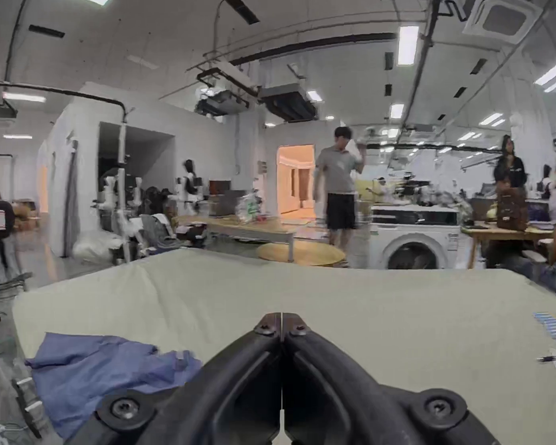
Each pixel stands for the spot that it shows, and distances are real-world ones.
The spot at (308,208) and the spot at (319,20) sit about 512cm from each other.
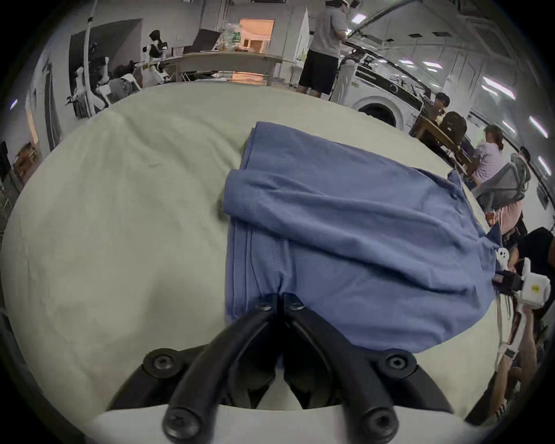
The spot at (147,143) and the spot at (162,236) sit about 16cm from each other.
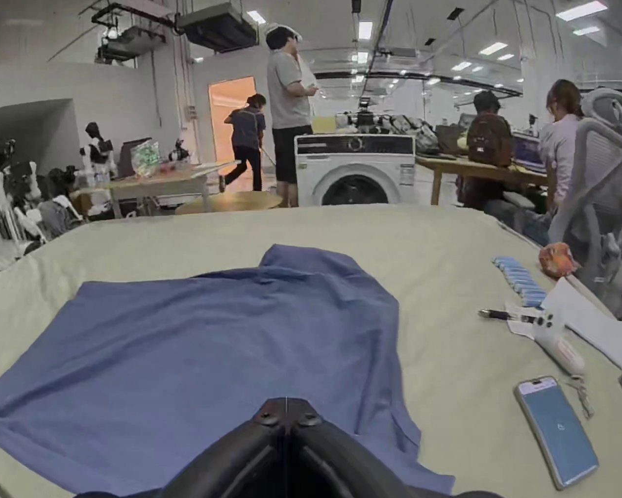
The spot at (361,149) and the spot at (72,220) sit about 224cm from each other.
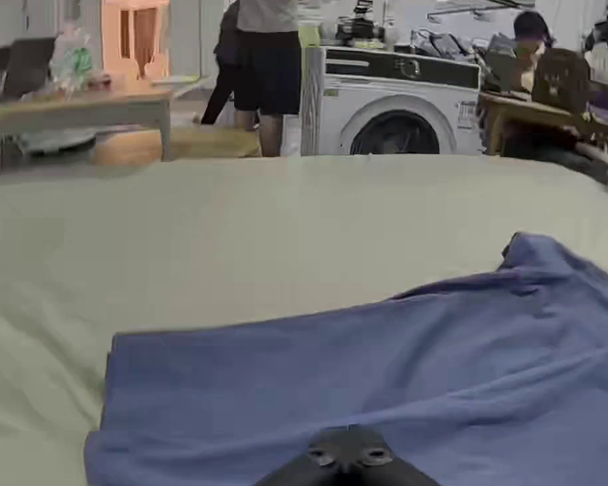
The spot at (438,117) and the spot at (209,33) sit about 514cm from each other.
